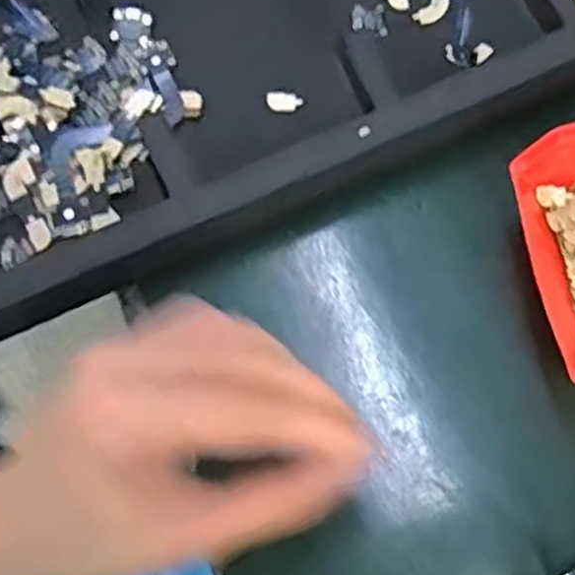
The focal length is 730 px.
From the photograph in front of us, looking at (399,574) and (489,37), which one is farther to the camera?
(489,37)

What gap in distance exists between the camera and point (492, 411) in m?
0.36

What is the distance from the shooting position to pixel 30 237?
40.6 centimetres

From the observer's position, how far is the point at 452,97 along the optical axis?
0.39 meters

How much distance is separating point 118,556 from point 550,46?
329 millimetres

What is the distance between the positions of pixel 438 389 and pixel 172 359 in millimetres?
170

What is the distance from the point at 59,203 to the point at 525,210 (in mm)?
245

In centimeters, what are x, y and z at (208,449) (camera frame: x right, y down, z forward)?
(-2.5, 5.2, 23.5)

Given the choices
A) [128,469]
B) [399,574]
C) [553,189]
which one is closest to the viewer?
[128,469]

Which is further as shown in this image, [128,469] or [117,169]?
[117,169]

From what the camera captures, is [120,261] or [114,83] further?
[114,83]

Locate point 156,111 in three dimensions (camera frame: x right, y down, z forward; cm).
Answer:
(-6.9, -9.4, 42.8)

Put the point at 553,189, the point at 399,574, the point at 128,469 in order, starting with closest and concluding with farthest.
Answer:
the point at 128,469
the point at 399,574
the point at 553,189

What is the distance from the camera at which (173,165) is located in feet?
1.35

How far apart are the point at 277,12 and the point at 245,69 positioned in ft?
0.13

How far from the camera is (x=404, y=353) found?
14.90 inches

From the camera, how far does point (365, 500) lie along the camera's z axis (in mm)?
349

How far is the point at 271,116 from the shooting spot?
0.43 meters

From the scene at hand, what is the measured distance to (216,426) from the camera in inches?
9.29

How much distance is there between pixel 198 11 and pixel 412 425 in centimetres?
27.2

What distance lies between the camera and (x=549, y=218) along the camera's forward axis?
1.229ft

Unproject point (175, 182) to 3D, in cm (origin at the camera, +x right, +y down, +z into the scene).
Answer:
(-5.6, -5.3, 40.1)

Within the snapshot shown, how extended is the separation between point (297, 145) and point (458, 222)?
0.317ft
